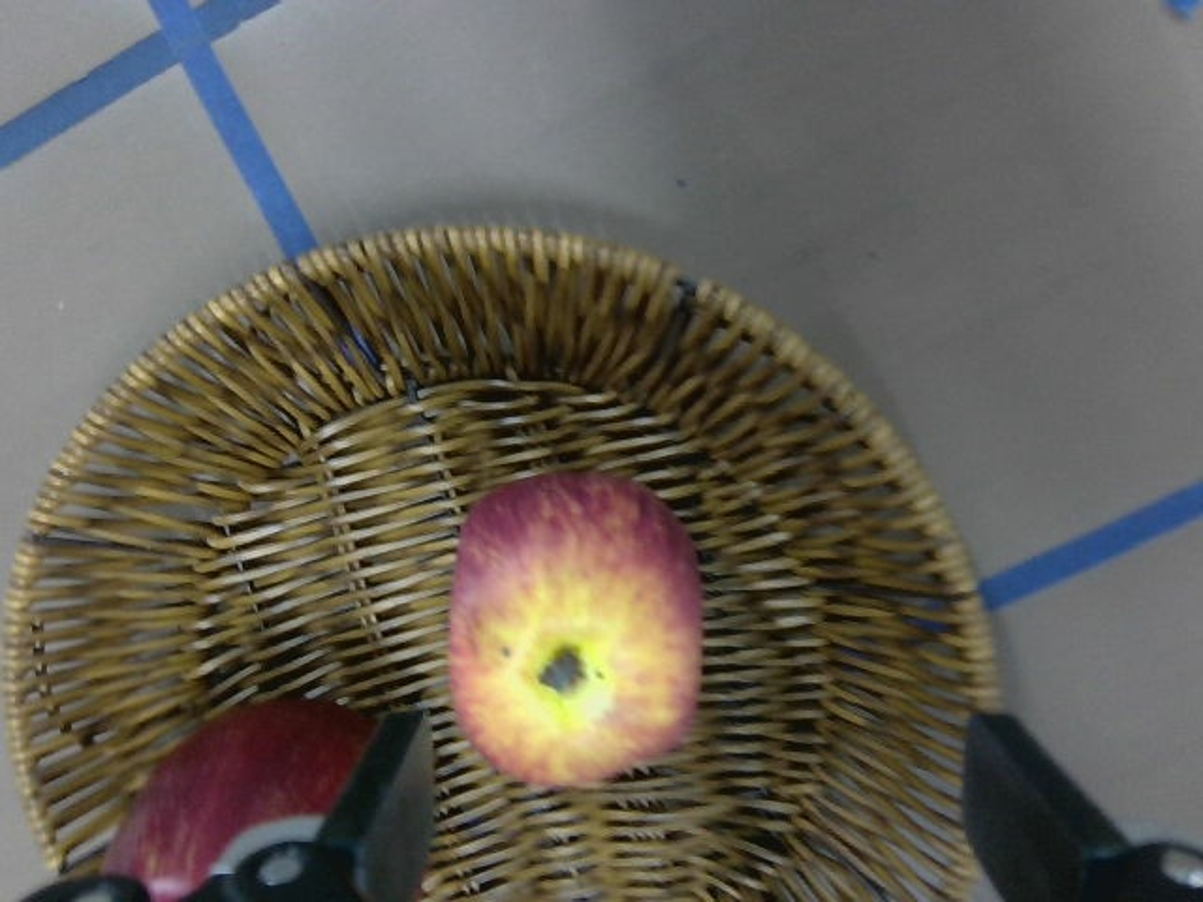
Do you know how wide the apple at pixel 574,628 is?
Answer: 5.4 cm
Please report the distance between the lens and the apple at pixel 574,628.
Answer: 17.9 cm
